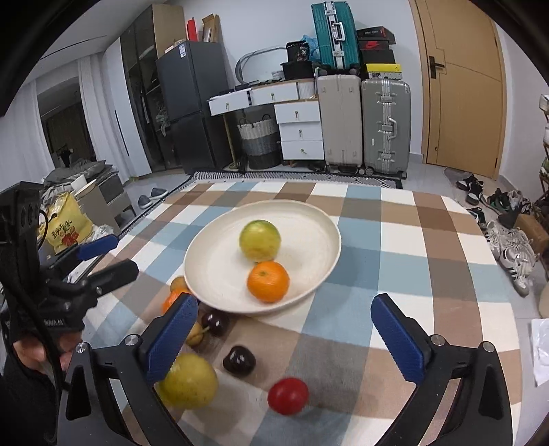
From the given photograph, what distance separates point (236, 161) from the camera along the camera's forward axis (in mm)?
2219

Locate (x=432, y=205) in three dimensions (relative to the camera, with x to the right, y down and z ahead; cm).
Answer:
(29.9, -6.4, 34.8)

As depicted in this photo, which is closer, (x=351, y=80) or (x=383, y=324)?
(x=383, y=324)

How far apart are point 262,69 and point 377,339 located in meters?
2.445

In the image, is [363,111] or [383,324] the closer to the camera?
[383,324]

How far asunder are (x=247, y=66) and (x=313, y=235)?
7.779ft

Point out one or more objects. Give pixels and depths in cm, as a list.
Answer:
- white plate [219,271]: 29.5 cm
- green-yellow citrus [259,240]: 26.6 cm
- dark cherry [239,362]: 16.9 cm
- yellow-green pear-like fruit [188,381]: 13.3 cm
- red tomato [288,395]: 13.4 cm

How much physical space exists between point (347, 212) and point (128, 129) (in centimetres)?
382.3

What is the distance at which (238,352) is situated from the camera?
17.6 cm

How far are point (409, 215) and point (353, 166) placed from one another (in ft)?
5.005

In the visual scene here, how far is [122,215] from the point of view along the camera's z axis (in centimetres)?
176.9

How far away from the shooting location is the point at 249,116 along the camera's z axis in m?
1.927

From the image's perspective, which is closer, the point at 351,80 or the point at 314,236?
the point at 314,236

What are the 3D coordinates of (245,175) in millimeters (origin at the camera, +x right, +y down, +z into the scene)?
(-393, -622, 2032)

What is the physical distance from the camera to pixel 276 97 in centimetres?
154.4

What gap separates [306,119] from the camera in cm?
159.4

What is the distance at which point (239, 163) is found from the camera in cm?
218.9

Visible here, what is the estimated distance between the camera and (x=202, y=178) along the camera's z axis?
2.166m
